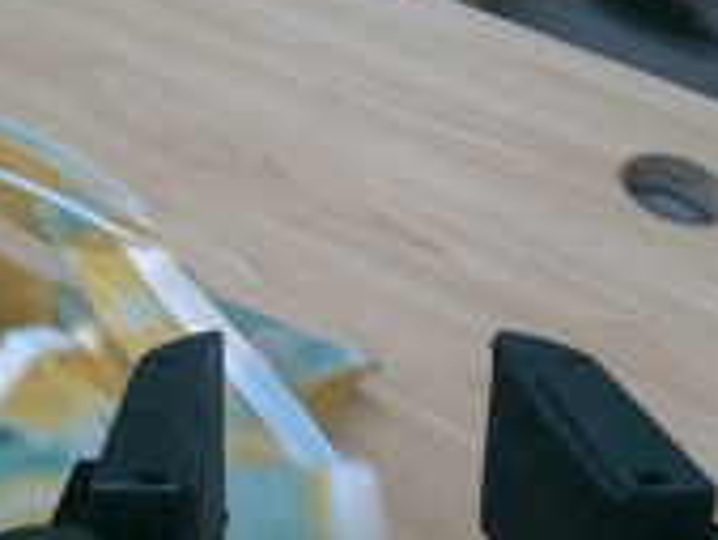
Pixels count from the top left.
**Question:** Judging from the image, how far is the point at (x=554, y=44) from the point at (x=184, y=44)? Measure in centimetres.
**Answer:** 18.6 cm.

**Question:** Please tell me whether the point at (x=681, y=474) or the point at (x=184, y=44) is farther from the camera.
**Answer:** The point at (x=184, y=44).

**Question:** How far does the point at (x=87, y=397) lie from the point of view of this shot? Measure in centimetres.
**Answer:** 16.5 cm.

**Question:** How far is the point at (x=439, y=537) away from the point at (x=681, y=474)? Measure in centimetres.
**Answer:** 20.1 cm.

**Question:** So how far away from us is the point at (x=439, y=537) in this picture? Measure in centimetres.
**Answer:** 26.4 cm.

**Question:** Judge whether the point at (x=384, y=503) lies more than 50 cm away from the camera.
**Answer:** No.

